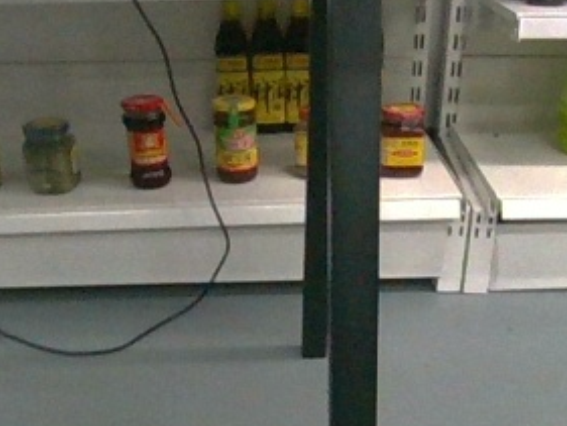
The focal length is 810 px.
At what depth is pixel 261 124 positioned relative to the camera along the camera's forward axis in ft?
5.20

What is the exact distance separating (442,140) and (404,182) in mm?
327

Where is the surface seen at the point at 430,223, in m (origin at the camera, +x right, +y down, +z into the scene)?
(0.237, 0.018, 1.301)

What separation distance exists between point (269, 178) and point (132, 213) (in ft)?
0.79

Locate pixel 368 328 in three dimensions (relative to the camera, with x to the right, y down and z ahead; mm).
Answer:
(64, 87, 606)

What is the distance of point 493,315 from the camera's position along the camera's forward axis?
129.3cm

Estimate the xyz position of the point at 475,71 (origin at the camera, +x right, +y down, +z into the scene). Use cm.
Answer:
(37.6, -27.3, 162.2)

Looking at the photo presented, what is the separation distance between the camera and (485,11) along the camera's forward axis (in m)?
1.39

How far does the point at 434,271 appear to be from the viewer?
53.06 inches

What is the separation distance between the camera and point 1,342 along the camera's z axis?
4.060ft

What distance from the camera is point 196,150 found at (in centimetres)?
150.6

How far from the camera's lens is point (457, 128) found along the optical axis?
1.62 metres

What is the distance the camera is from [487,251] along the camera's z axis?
1330mm

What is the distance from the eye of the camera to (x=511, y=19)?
4.110ft
